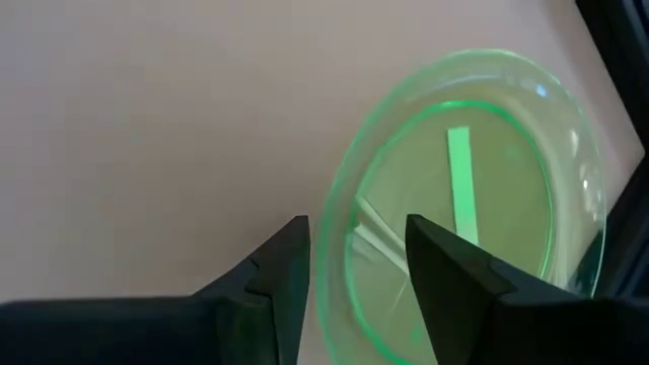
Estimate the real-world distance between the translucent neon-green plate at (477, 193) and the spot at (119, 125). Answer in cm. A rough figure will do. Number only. 14
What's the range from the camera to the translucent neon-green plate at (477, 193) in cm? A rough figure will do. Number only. 14
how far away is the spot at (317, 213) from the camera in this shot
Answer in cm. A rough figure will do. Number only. 12
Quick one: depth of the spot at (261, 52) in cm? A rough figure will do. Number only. 10
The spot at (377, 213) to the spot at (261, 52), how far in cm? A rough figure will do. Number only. 7
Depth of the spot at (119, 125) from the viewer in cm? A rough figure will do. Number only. 9
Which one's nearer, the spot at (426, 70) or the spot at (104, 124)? spot at (104, 124)
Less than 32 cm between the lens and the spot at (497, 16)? Yes.
